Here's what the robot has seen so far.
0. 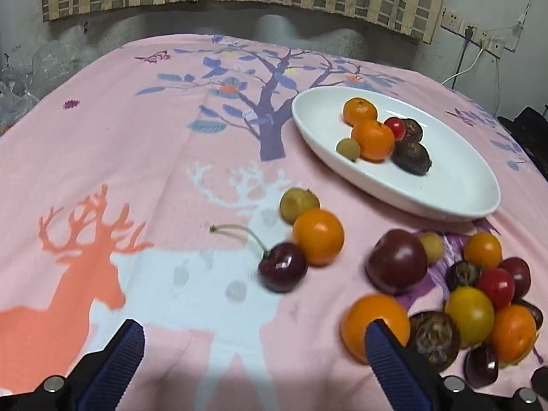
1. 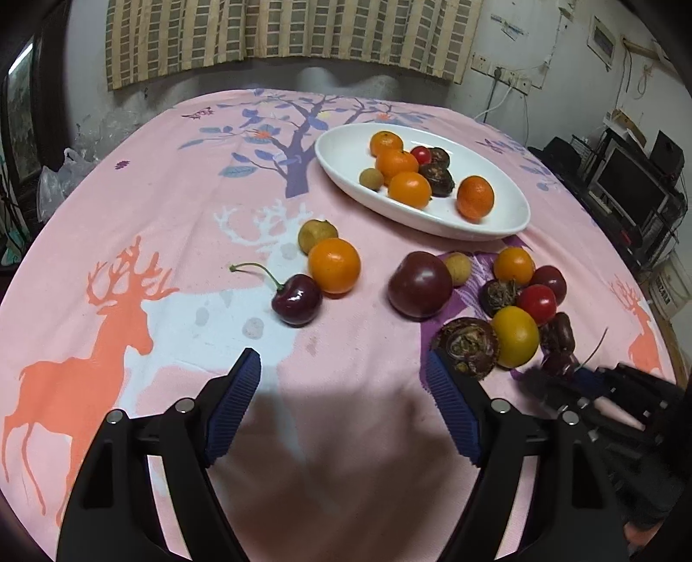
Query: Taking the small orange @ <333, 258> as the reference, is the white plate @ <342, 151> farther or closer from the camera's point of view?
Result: Farther
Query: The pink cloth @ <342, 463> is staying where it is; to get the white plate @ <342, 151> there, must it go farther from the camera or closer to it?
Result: Closer
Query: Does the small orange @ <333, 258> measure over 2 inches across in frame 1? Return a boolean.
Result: False
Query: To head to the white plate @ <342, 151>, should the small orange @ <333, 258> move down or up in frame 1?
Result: Up
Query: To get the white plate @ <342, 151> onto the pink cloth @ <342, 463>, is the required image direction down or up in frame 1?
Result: Down
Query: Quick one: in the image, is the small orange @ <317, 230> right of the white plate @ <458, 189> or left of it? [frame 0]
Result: Left
